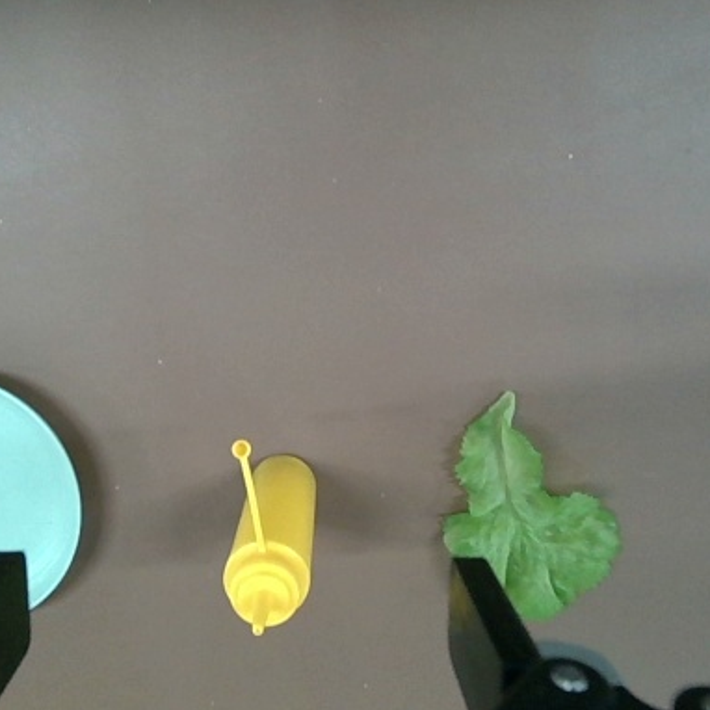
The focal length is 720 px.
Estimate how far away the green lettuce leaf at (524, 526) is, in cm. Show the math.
Actual size ≈ 14.1 cm
Endpoints: (459, 446), (579, 593)
Apparent size = sqrt((579 - 459)^2 + (593 - 446)^2) = 190 px
Depth = focal length * actual size / apparent size = 720 * 14.1 / 190 = 53.4 cm
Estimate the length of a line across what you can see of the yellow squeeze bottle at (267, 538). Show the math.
Actual size ≈ 4.7 cm
Endpoints: (235, 536), (313, 542)
Apparent size = sqrt((313 - 235)^2 + (542 - 536)^2) = 78 px
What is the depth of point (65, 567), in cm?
52.3
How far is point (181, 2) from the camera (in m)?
0.478
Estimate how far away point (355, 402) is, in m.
0.516
